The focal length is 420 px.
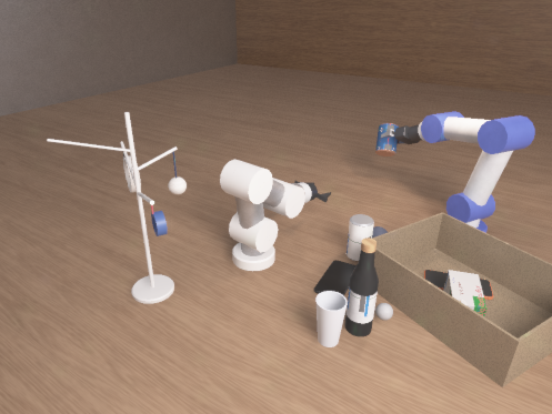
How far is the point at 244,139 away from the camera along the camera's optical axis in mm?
2191

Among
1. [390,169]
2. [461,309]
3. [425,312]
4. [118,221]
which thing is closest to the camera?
[461,309]

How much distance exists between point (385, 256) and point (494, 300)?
0.981ft

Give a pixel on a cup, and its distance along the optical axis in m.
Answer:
(329, 317), 0.882 m

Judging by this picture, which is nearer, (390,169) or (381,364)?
(381,364)

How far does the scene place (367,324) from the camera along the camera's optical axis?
946 mm

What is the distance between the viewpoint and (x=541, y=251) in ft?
4.21

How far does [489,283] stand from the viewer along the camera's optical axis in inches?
44.23

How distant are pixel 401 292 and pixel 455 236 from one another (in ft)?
1.00

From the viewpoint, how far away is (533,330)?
2.694 ft

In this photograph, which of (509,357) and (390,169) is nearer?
(509,357)

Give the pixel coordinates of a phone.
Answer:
(335, 278)

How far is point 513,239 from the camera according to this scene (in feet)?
4.40

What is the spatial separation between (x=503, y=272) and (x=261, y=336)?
0.65 metres

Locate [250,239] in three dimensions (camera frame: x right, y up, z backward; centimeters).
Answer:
(-6.9, -8.6, -112.4)

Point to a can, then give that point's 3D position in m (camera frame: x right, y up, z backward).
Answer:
(357, 233), at (0.221, -0.073, -1.178)

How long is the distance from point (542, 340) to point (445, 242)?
0.42 m

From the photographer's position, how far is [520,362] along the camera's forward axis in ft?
2.77

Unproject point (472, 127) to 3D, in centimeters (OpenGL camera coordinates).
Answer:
(56.4, 23.0, -124.9)

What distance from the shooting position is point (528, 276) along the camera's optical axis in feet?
3.49
